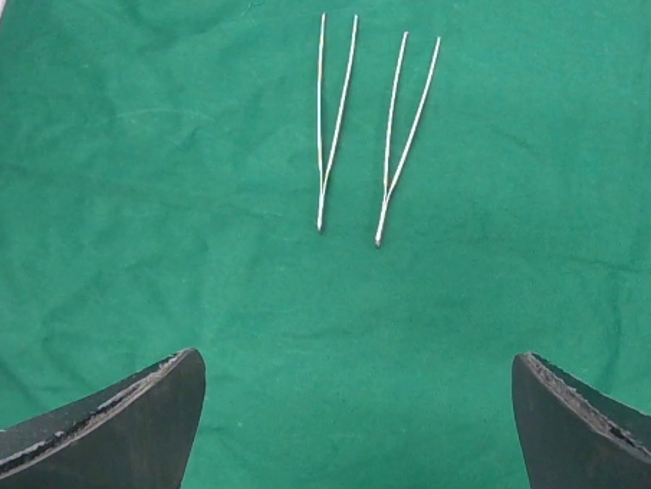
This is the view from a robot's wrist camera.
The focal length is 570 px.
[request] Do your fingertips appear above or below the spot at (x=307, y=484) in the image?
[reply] Above.
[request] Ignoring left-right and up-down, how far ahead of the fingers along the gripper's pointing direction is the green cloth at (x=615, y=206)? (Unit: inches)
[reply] About 6.6 in.
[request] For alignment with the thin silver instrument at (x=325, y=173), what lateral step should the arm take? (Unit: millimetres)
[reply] 29 mm left.
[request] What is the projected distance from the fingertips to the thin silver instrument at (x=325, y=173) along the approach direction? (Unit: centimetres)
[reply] About 19.1 cm.
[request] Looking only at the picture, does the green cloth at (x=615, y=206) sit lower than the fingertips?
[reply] No.
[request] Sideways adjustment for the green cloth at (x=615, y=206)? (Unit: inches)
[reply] 5.5 in right.
